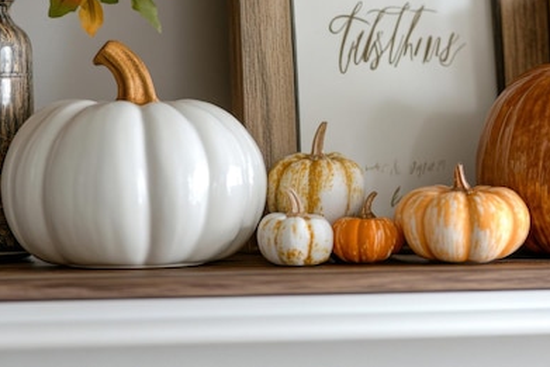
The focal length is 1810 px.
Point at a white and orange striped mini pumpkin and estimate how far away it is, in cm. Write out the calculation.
Position in the image: (463, 221)
Edge pixels: (394, 218), (529, 224)
Span in pixels = sqrt((529 - 394)**2 + (224 - 218)**2) = 135 px
Real span ~ 9.3 cm
Depth = focal length * real span / span in pixels = 1810 * 9.3 / 135 = 124.7 cm
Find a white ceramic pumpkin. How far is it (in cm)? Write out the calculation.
Position in the image: (131, 179)
Edge pixels: (2, 176), (266, 179)
Span in pixels = sqrt((266 - 2)**2 + (179 - 176)**2) = 264 px
Real span ~ 18.1 cm
Depth = focal length * real span / span in pixels = 1810 * 18.1 / 264 = 124.1 cm
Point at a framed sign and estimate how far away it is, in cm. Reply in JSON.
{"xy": [386, 0], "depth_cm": 143.7}
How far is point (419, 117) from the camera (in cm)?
142.7
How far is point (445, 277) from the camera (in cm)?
121.3
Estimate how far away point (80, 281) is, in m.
1.18
